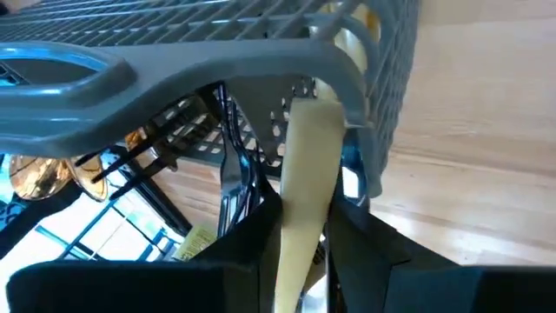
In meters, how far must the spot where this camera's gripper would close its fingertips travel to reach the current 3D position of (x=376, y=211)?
0.294

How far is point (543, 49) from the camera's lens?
0.571 ft

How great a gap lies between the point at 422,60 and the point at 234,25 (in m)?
0.177

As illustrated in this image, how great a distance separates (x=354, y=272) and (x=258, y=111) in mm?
87

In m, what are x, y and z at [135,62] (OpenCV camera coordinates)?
(-0.039, -0.026, 0.075)

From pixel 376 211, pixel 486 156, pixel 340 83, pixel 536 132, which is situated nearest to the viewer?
pixel 340 83

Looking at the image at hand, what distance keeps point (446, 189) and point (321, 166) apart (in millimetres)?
252

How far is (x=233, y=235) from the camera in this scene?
7.0 cm

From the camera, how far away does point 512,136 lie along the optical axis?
0.726ft

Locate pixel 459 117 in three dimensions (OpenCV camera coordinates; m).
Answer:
(0.147, -0.034, 0.230)

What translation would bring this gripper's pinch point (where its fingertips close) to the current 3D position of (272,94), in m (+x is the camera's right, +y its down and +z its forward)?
(-0.014, -0.051, 0.029)

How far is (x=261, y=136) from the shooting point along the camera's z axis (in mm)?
143

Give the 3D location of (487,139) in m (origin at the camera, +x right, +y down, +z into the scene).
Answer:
(0.173, -0.016, 0.232)

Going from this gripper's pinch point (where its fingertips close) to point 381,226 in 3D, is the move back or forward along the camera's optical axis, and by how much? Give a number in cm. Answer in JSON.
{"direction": "back", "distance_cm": 3.3}

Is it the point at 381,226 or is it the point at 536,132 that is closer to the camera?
the point at 381,226

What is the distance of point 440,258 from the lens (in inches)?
2.38

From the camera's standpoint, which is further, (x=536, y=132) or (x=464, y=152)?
(x=464, y=152)

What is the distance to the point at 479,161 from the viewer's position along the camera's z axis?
25.0 centimetres

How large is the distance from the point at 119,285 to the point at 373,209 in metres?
0.372

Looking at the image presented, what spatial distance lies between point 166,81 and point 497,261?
1.385 ft

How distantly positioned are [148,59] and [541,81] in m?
0.239

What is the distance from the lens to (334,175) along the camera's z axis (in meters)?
0.097

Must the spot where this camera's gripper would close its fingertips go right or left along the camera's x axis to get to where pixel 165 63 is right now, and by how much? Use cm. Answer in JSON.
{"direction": "left", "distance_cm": 3.9}

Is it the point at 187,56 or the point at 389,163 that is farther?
the point at 389,163

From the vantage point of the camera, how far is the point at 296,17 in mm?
81

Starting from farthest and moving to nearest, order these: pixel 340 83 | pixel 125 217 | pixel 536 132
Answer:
1. pixel 125 217
2. pixel 536 132
3. pixel 340 83

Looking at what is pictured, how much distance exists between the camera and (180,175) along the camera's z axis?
0.578m
